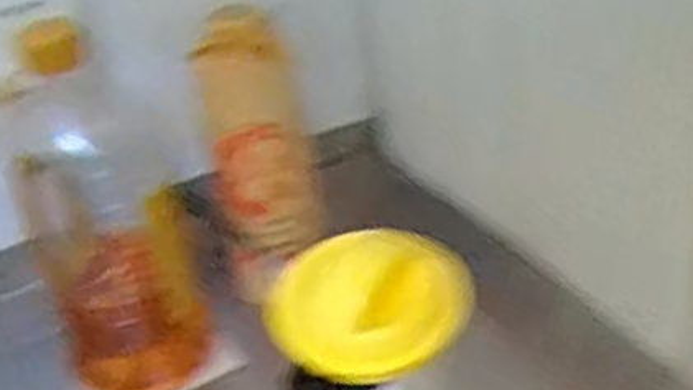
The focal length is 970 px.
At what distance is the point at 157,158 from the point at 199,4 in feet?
0.394

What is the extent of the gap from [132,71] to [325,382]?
28.7 centimetres

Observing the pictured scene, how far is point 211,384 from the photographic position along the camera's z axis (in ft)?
2.421

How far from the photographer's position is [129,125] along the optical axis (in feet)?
2.304

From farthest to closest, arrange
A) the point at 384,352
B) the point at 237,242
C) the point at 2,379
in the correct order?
the point at 2,379
the point at 237,242
the point at 384,352

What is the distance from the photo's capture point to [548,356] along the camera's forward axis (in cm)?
69.6

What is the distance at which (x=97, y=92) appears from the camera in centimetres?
68.4

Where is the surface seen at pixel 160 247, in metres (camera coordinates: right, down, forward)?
(-0.133, 0.038, 0.695)

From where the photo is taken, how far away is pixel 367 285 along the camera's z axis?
530mm

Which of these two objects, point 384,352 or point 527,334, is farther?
point 527,334

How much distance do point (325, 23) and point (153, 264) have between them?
0.869ft

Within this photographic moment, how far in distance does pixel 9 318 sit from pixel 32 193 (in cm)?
23.6

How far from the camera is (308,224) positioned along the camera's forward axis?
2.553 ft

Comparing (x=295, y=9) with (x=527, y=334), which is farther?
(x=295, y=9)

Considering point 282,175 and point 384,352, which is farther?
point 282,175

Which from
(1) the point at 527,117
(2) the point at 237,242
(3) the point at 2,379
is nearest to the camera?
(1) the point at 527,117

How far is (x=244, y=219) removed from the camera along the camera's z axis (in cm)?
74.3

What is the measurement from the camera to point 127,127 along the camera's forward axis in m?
0.702

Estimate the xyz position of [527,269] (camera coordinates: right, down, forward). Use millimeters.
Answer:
(129, 53, 692)

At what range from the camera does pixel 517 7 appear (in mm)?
648

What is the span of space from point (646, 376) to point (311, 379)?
0.914ft

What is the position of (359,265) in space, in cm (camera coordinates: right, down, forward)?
(0.7, 3.9, 53.1)

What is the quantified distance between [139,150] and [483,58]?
25.8 centimetres
